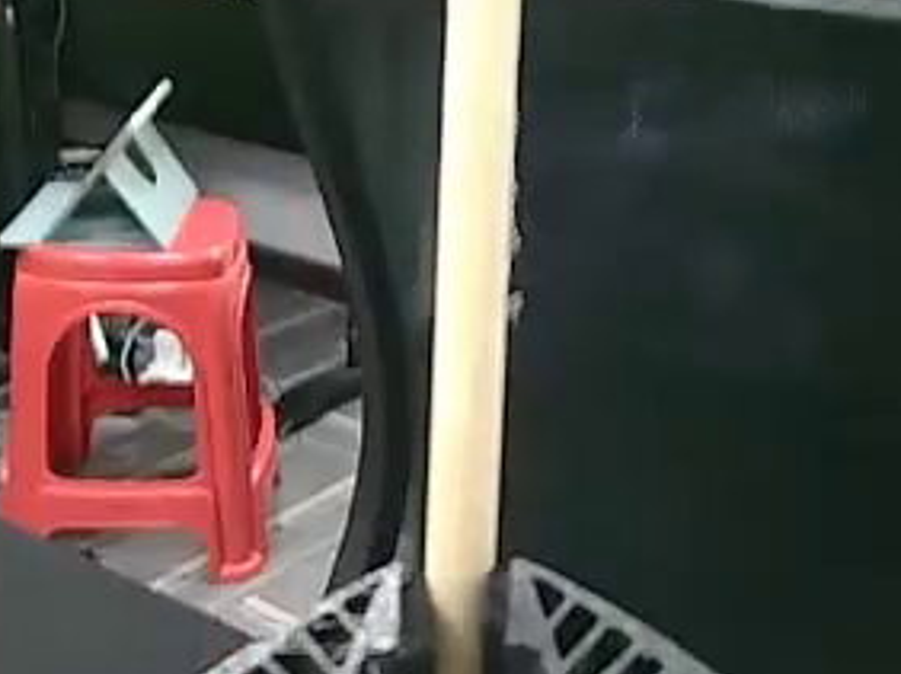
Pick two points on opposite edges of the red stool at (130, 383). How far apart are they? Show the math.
Real span ≈ 29.0 cm
Edges: (11, 376), (260, 392)
Span in the image = √((260 − 11)² + (392 − 376)²) = 250 px
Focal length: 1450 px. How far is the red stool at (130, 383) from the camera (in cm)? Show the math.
Depth = focal length × real span / span in the image = 1450 × 29.0 / 250 = 168.2 cm
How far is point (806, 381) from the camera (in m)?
0.618
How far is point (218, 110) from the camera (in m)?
2.156
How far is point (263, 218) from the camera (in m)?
2.286
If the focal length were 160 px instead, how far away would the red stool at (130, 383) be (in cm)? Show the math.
Depth = focal length × real span / span in the image = 160 × 29.0 / 250 = 18.6 cm
